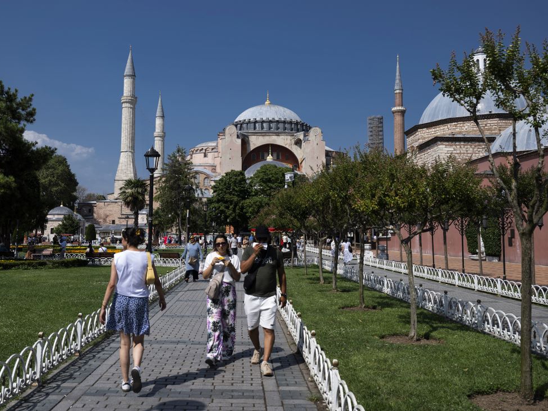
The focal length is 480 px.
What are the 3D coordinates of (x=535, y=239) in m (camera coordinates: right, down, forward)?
(11.68, 1.53, 21.62)

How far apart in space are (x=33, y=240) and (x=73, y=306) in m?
35.6

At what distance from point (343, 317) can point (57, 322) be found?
5228 mm

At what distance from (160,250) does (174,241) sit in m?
19.3

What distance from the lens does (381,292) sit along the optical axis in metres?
13.5

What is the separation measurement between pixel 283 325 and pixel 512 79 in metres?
5.42

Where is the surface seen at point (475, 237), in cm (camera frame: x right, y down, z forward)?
(1076, 171, 2585)

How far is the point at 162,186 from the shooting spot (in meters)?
48.2

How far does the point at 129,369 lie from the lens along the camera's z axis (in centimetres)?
548

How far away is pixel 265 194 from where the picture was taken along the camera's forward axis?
52461 millimetres

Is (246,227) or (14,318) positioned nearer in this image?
(14,318)

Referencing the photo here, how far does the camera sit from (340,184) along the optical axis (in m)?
12.2

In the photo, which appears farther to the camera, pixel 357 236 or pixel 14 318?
pixel 357 236

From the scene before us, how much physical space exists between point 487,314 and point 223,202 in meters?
44.3

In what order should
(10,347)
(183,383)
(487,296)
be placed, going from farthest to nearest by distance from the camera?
(487,296), (10,347), (183,383)

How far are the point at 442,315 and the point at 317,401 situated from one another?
5.73m

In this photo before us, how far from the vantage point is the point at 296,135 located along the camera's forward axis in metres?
74.1

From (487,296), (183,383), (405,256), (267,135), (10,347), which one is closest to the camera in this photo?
(183,383)

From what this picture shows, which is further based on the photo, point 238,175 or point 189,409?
point 238,175

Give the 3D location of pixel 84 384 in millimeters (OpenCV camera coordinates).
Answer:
(-1973, 1867, 4945)

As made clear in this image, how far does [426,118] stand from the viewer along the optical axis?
124 ft

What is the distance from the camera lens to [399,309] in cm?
1028

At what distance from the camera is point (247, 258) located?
19.2 feet
